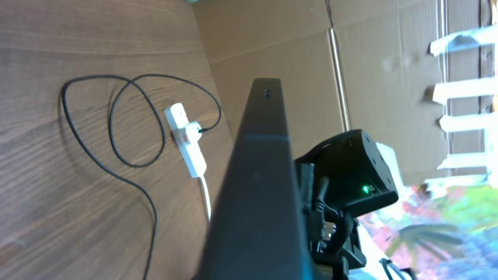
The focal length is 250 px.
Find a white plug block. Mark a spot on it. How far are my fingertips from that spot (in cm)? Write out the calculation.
Where the fingertips would meet: at (247, 229), depth ~ 9.5 cm
White plug block: at (187, 134), depth ~ 62.6 cm
Forward = object depth - fingertip depth = 62.6 - 9.5 = 53.1 cm
Right of the fingertips ~ -15.2 cm
Down from the fingertips ~ -4.7 cm
Straight-line distance = sqrt(forward**2 + right**2 + down**2) = sqrt(53.1**2 + (-15.2)**2 + (-4.7)**2) = 55.4 cm
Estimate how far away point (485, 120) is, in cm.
79.7
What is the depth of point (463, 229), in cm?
94.6
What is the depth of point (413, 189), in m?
0.930
